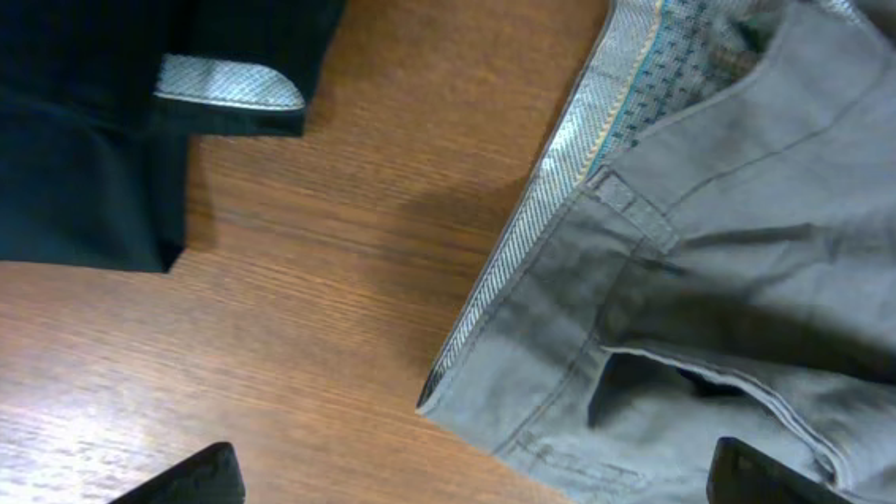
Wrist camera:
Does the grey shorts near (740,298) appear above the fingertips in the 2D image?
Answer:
yes
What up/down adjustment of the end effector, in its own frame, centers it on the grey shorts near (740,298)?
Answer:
down 25 mm
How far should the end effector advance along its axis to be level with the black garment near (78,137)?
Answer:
approx. 129 mm
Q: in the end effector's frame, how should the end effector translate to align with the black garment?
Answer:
left 153 mm, up 38 mm
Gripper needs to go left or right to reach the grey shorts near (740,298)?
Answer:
right
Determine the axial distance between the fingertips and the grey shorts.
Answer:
approx. 117 mm
